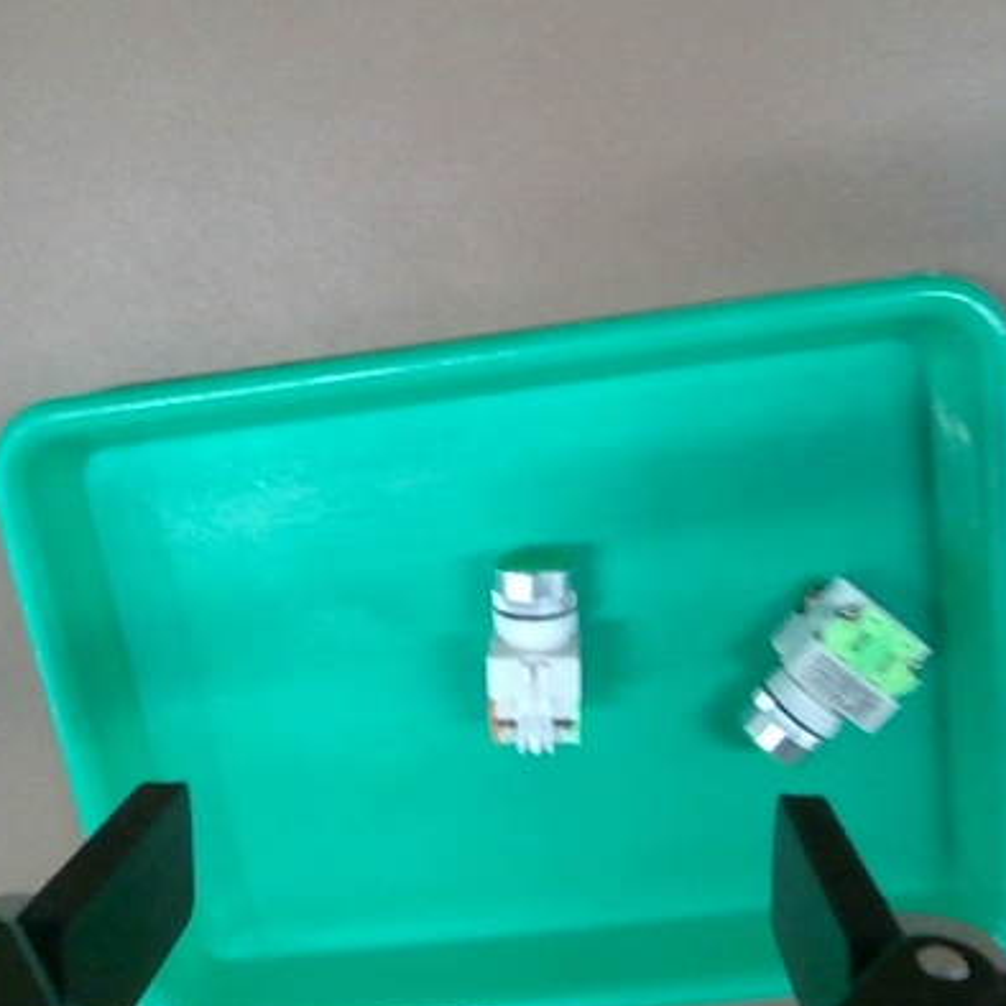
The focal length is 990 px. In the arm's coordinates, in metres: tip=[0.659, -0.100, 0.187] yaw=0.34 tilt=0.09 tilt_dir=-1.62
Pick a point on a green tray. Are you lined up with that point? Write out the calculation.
Green tray: at (251, 555)
Spot straight below the gripper: (531, 586)
Offset right in the picture ≈ -0.101 m
Offset up in the picture ≈ 0.004 m
Picture right, in the arm's axes = (cos(yaw), sin(yaw)) = (cos(0.34), sin(0.34)) = (0.943, 0.333)
Picture up, in the arm's axes = (-sin(yaw), cos(yaw)) = (-0.333, 0.943)
Move = offset right × picture right + offset up × picture up = -0.101 × (0.943, 0.333) + 0.004 × (-0.333, 0.943) = (-0.097, -0.030) m
Target = tip + move = (0.659, -0.100) + (-0.097, -0.030) = (0.562, -0.130) m
Length of the move = √((-0.097)² + (-0.030)²) = 0.102 m
Lined up (within 0.02 m)? 0.102 ≥ 0.02, so no
